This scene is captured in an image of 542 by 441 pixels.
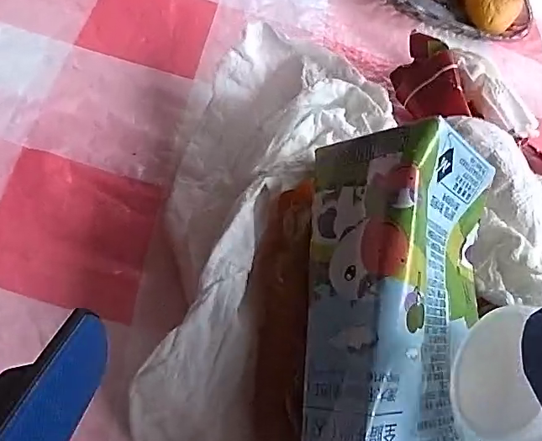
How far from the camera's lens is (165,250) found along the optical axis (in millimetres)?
177

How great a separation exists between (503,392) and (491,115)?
138mm

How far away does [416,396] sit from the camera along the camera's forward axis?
0.392 feet

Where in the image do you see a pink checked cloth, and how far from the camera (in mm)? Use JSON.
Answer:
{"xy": [46, 228], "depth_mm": 165}

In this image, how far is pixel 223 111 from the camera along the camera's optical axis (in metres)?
0.18

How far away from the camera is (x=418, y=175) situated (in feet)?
0.41

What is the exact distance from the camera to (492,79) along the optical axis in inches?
8.89

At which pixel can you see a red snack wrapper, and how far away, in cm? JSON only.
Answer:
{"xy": [433, 85], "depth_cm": 20.9}

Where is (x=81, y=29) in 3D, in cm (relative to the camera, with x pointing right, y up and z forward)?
(-8.5, 8.1, 20.5)

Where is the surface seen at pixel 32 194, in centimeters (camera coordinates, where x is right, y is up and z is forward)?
(-8.4, 0.7, 16.8)

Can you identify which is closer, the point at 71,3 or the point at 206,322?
the point at 206,322

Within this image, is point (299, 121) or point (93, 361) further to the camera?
point (299, 121)

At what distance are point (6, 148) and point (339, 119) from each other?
4.76 inches

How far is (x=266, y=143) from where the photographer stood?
0.540 feet

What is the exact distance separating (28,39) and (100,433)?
157 mm

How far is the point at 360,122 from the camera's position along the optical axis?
0.18 metres

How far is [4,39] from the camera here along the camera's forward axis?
0.19 meters

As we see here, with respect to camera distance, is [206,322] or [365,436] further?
[206,322]

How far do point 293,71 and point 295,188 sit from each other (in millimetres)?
55

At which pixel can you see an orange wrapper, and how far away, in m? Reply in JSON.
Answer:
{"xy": [281, 295], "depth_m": 0.143}
